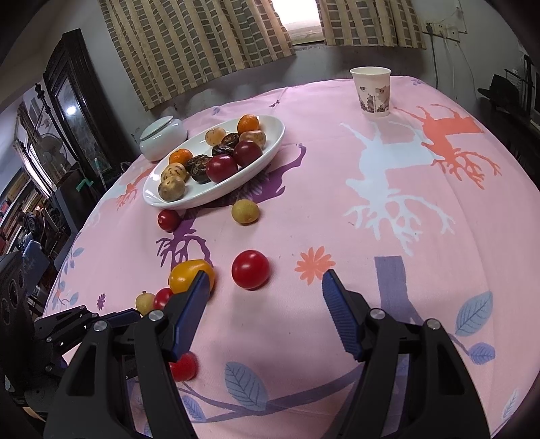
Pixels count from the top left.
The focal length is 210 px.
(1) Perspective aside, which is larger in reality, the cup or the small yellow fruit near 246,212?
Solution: The cup.
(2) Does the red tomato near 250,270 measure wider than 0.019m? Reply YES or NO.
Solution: YES.
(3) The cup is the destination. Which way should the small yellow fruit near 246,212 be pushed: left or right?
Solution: Right.
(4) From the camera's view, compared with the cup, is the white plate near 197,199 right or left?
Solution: Left.
